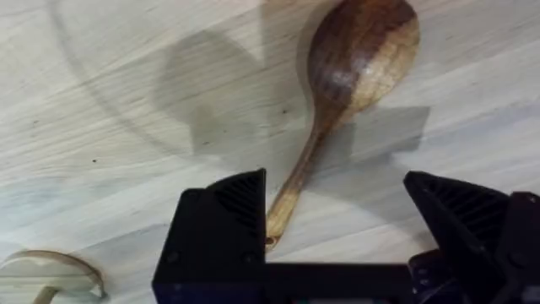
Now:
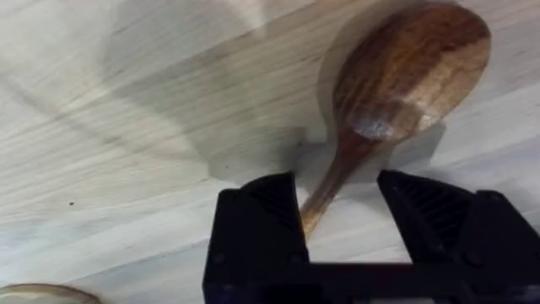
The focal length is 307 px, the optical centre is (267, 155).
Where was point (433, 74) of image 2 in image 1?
[383, 51]
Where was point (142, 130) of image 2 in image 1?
[159, 92]
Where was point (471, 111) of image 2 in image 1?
[420, 87]
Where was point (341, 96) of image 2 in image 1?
[313, 65]
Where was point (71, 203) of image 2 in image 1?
[94, 161]
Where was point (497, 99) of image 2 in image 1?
[439, 77]
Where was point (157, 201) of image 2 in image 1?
[165, 163]
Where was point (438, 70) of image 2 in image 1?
[386, 47]
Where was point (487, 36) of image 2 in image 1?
[414, 16]
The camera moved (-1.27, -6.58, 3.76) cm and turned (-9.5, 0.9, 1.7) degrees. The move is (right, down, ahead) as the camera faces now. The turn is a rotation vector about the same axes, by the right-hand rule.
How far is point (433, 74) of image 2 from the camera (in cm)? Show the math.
Same point in image 1: (383, 51)
Lens distortion: small
With the camera's turn undone = (383, 51) rotated by (9.5, -0.9, -1.7) degrees = (382, -13)
Shift in y = -13 - 74 = -87 px
Pixels from centre = -13 - 155 = -168 px
Depth = (focal length * move down - pixels from centre * move ahead) / shift = (307 * (-6.58) - (-168) * 3.76) / (-87) = (-2020.06 - (-631.68)) / (-87) = -1388.38 / (-87) = 16.0 cm
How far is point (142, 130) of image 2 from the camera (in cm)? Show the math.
Same point in image 1: (159, 92)
Lens distortion: small
With the camera's turn undone = (159, 92) rotated by (9.5, -0.9, -1.7) degrees = (145, 40)
Shift in y = 40 - 130 = -90 px
Pixels from centre = 40 - 155 = -115 px
Depth = (focal length * move down - pixels from centre * move ahead) / shift = (307 * (-6.58) - (-115) * 3.76) / (-90) = (-2020.06 - (-432.4)) / (-90) = -1587.66 / (-90) = 17.6 cm
